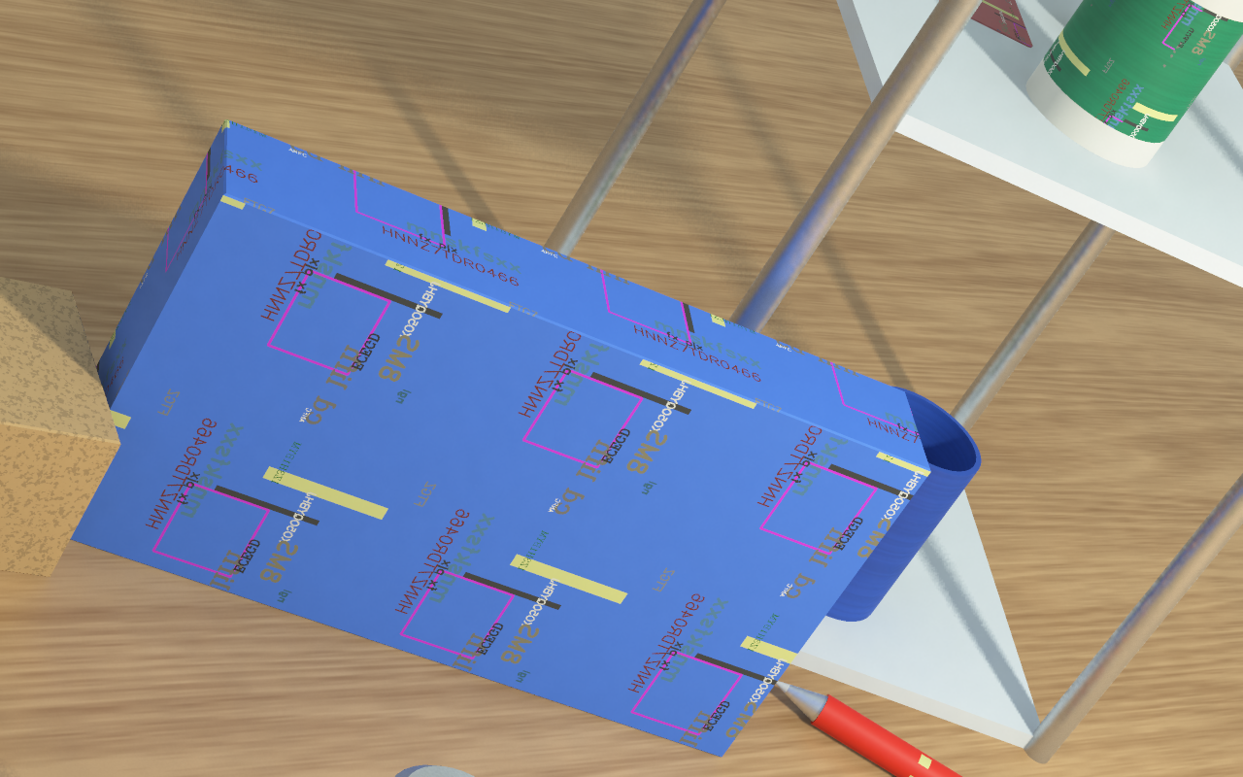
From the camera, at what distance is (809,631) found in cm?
121.9

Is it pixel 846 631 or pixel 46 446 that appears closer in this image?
pixel 46 446

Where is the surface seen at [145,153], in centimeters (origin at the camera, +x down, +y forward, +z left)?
(-12.3, 142.1, 24.9)

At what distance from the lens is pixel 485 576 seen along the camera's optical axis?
1.180 metres

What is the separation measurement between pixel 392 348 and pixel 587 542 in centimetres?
13.4

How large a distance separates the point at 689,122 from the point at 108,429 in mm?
786

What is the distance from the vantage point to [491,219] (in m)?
1.559

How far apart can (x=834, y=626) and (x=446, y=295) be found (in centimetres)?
37.5

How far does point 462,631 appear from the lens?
1.197 meters

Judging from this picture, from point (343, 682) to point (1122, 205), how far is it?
40.6 centimetres

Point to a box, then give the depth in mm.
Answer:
(485, 448), 1140 mm

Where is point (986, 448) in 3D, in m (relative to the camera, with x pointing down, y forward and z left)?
(0.036, 1.650, -0.221)

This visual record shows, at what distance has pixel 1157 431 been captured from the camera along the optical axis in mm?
1797

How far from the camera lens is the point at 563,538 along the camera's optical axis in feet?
3.847

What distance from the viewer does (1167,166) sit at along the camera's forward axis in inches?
50.92

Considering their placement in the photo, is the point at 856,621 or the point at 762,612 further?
the point at 856,621

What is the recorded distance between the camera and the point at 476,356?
1.112 metres
